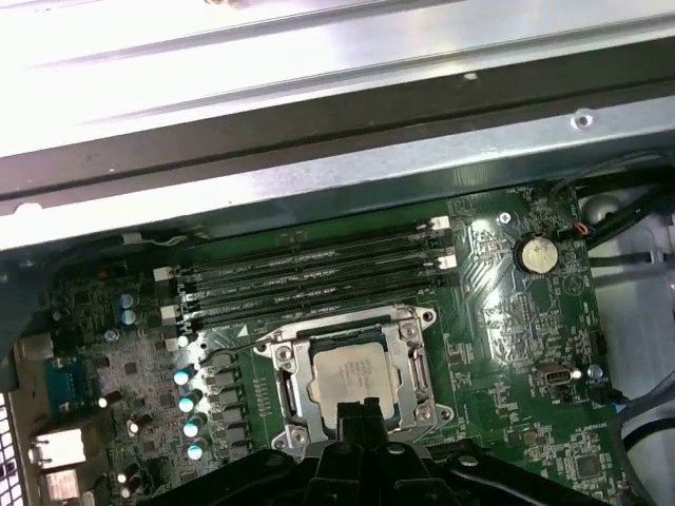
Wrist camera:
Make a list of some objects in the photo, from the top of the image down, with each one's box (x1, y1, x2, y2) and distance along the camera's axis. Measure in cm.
black cable: [586, 182, 675, 249]; 24.3 cm
green computer motherboard: [45, 187, 622, 504]; 23.4 cm
black RAM slot: [181, 221, 433, 275]; 23.0 cm
black RAM slot: [181, 251, 441, 309]; 23.2 cm
black cable: [589, 253, 652, 268]; 24.9 cm
black RAM slot: [192, 276, 445, 330]; 23.1 cm
cylindrical capacitor: [118, 293, 135, 309]; 22.4 cm
metal CPU socket bracket: [254, 305, 454, 451]; 22.6 cm
cylindrical capacitor: [120, 310, 136, 326]; 22.5 cm
cylindrical capacitor: [176, 334, 197, 348]; 22.4 cm
cylindrical capacitor: [173, 365, 196, 386]; 22.4 cm
cylindrical capacitor: [178, 389, 204, 413]; 22.4 cm
cylindrical capacitor: [98, 390, 122, 408]; 22.7 cm
cylindrical capacitor: [182, 413, 208, 437]; 22.7 cm
cylindrical capacitor: [128, 413, 153, 434]; 22.3 cm
black cable: [623, 417, 675, 452]; 23.8 cm
cylindrical capacitor: [187, 437, 210, 461]; 22.5 cm
cylindrical capacitor: [117, 463, 140, 484]; 22.6 cm
cylindrical capacitor: [120, 474, 141, 499]; 22.3 cm

